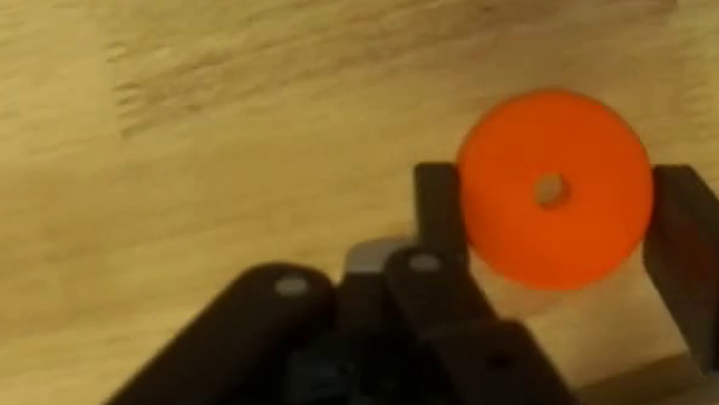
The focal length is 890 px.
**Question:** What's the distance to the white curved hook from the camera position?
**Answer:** I can't spot any white curved hook.

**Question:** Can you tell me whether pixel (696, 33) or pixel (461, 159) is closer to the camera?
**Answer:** pixel (461, 159)

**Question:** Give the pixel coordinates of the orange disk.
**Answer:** (557, 240)

